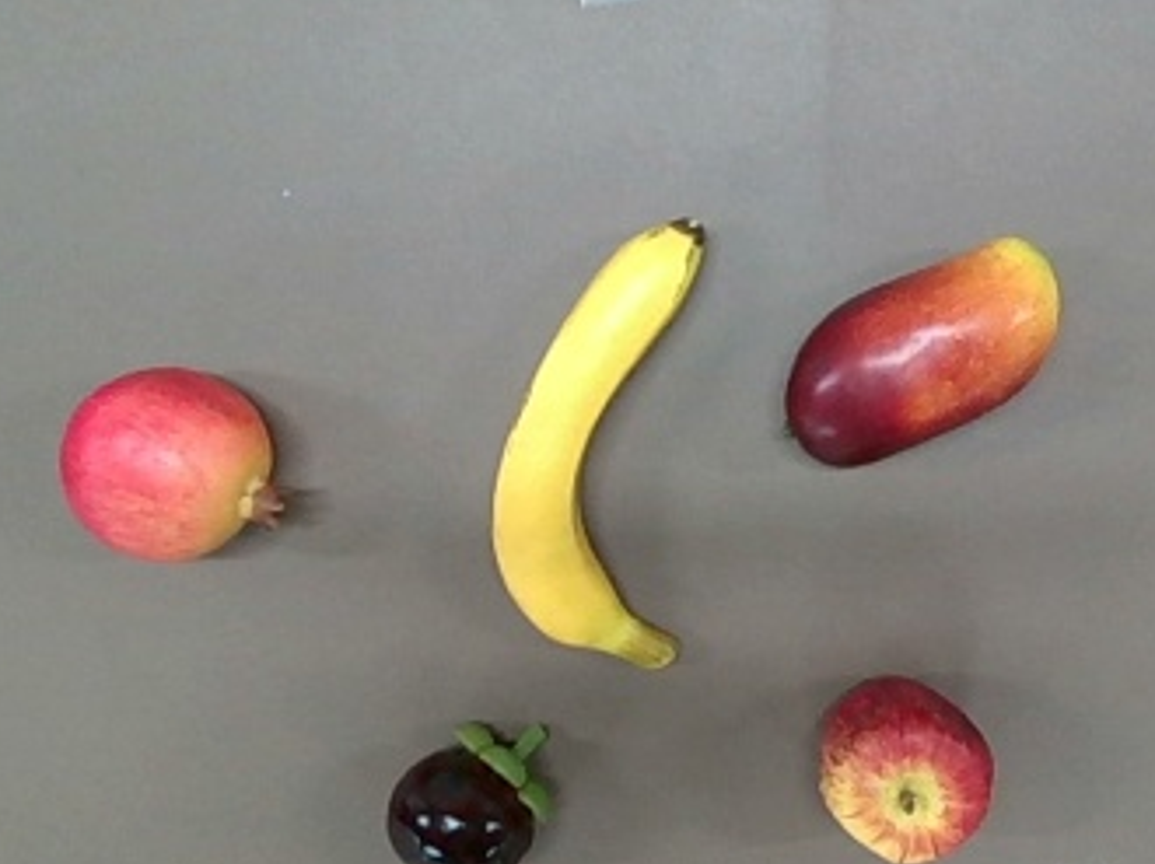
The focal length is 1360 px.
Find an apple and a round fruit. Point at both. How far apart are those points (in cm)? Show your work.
Apple: pixel (904, 750), depth ≈ 54.1 cm
Round fruit: pixel (467, 809), depth ≈ 55.5 cm
Gap in the image plane ≈ 18.0 cm
Depth gap = 55.5 − 54.1 = 1.4 cm
Straight-line distance = √(gap in the image plane² + depth gap²) = √(18.0² + 1.4²) = 18.1 cm
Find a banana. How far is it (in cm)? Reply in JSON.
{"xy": [561, 589], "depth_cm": 55.9}
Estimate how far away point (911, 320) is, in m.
0.52
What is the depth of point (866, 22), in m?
0.56
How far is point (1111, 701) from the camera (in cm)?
59.8
